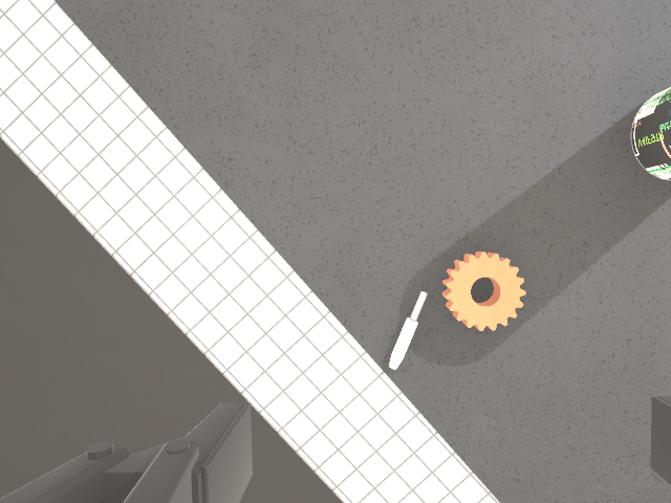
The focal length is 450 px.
Q1. Distance of the plug at (407,333) from the lens? No need to be exact. Don't use digits.
A1. Ten inches.

Q2. What is the distance between the camera and the gear at (498,299)? No need to be exact. Don't use digits.
A2. Ten inches.

Q3. Say how far the gear at (498,299) is from the plug at (407,333). No need to be exact. Don't use digits.
A3. Two inches.

